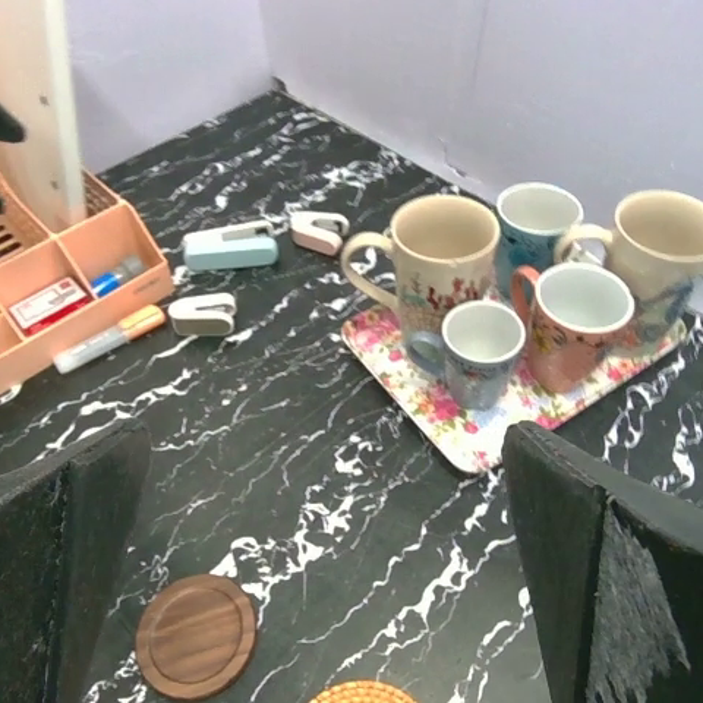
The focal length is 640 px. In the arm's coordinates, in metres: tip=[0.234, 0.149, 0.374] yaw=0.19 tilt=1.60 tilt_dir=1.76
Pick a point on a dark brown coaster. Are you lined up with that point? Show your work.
Dark brown coaster: pixel (196, 626)
Spot straight below the gripper: below the image
Error right in the image ≈ -0.129 m
Error up in the image ≈ 0.078 m
Image right, in the arm's axes = (cos(yaw), sin(yaw)) = (cos(0.19), sin(0.19)) = (0.982, 0.189)
Image up, in the arm's axes = (-sin(yaw), cos(yaw)) = (-0.189, 0.982)
Move = error right · image right + error up · image up = -0.129 · (0.982, 0.189) + 0.078 · (-0.189, 0.982) = (-0.141, 0.052) m
New position = tip + move = (0.234, 0.149) + (-0.141, 0.052) = (0.093, 0.201) m
Distance to move = √((-0.141)² + 0.052²) = 0.150 m
Lined up (within 0.02 m)? 0.150 ≥ 0.02, so no
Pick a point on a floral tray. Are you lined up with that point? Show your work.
Floral tray: pixel (465, 432)
Spot straight below the gripper: below the image
Error right in the image ≈ 0.090 m
Error up in the image ≈ 0.243 m
Image right, in the arm's axes = (cos(yaw), sin(yaw)) = (cos(0.19), sin(0.19)) = (0.982, 0.189)
Image up, in the arm's axes = (-sin(yaw), cos(yaw)) = (-0.189, 0.982)
Move = error right · image right + error up · image up = 0.090 · (0.982, 0.189) + 0.243 · (-0.189, 0.982) = (0.042, 0.256) m
New position = tip + move = (0.234, 0.149) + (0.042, 0.256) = (0.276, 0.405) m
Distance to move = √(0.042² + 0.256²) = 0.259 m
Lined up (within 0.02 m)? 0.259 ≥ 0.02, so no
